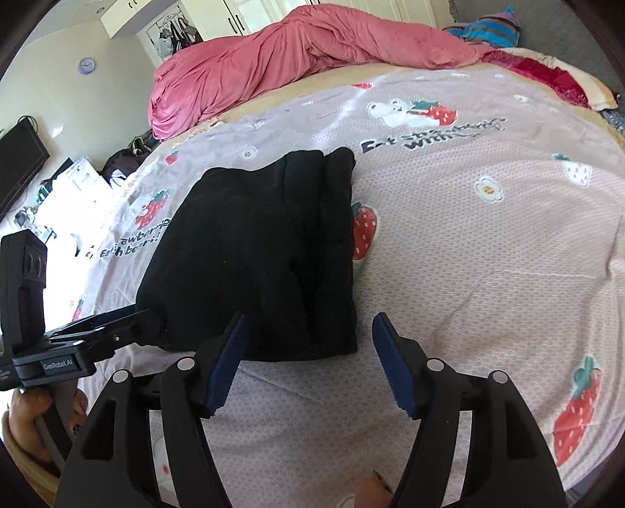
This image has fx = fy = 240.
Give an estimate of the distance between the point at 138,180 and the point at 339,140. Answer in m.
0.854 metres
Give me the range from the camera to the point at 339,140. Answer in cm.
32.3 centimetres
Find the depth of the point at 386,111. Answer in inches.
13.5 inches
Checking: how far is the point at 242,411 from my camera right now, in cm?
14.0 centimetres
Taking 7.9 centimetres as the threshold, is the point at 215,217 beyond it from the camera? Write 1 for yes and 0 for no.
1
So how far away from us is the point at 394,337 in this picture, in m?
0.090 metres
